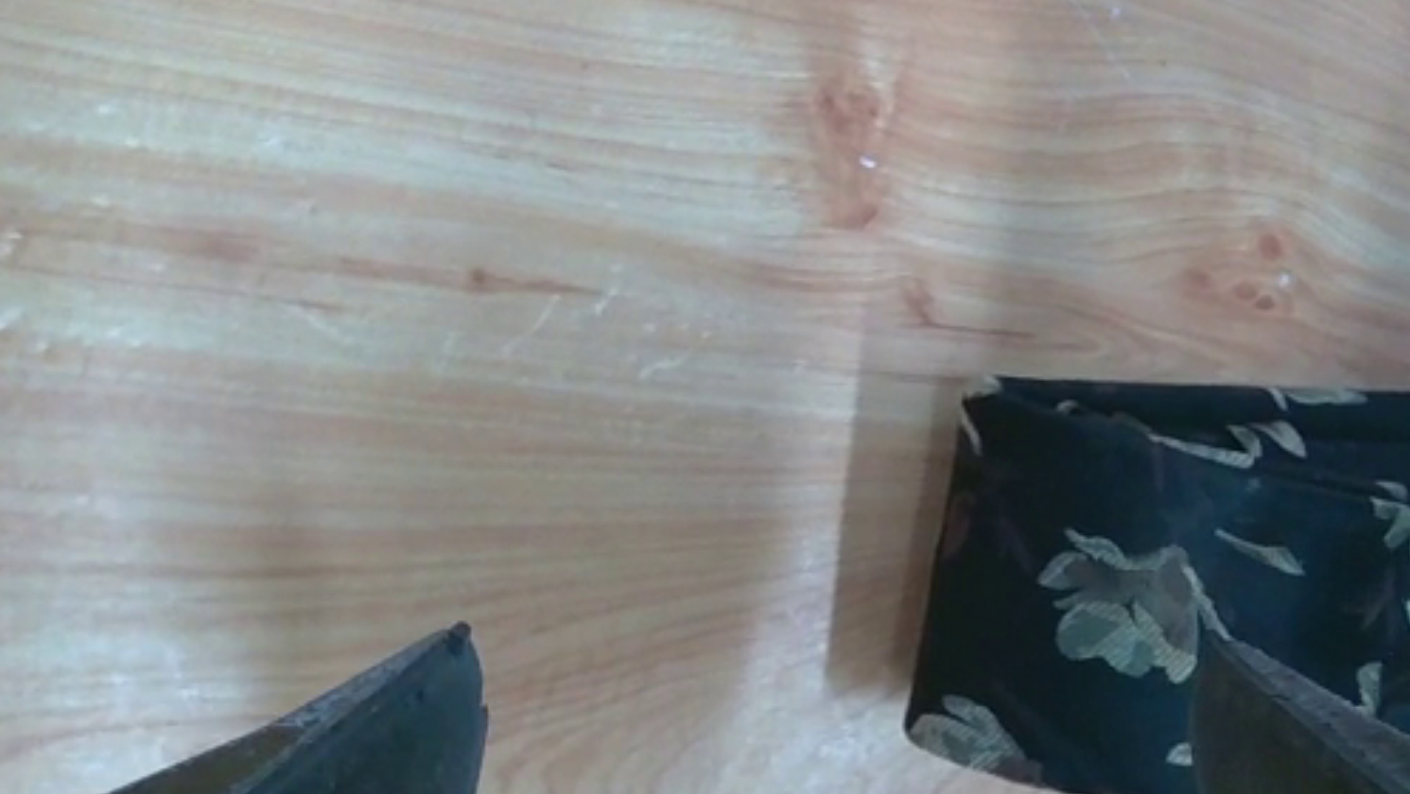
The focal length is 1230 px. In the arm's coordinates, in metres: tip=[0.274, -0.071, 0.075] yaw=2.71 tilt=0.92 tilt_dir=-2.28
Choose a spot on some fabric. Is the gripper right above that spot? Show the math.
Fabric: pixel (1181, 514)
Spot straight below the gripper: (704, 610)
Error right in the picture: about 0.061 m
Error up in the picture: about 0.017 m
Picture right, in the arm's axes = (cos(yaw), sin(yaw)) = (cos(2.71), sin(2.71)) = (-0.908, 0.418)
Picture up, in the arm's axes = (-sin(yaw), cos(yaw)) = (-0.418, -0.908)
Move = error right * picture right + error up * picture up = 0.061 * (-0.908, 0.418) + 0.017 * (-0.418, -0.908) = (-0.062, 0.010) m
New position = tip + move = (0.274, -0.071) + (-0.062, 0.010) = (0.212, -0.061) m
Length of the move = sqrt((-0.062)^2 + 0.010^2) = 0.063 m
Lined up (within 0.02 m)? 0.063 >= 0.02, so no
